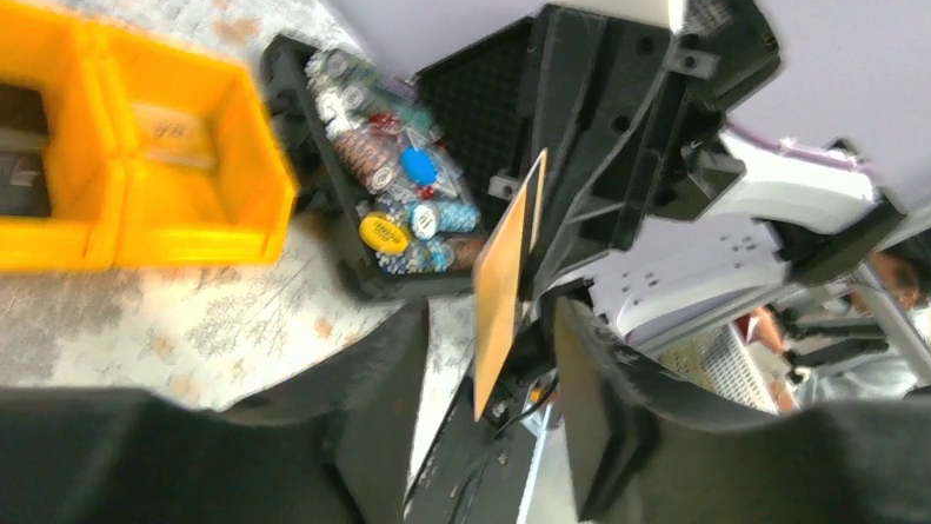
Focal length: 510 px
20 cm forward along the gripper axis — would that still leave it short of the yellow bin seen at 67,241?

No.

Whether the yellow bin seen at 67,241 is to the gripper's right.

No.

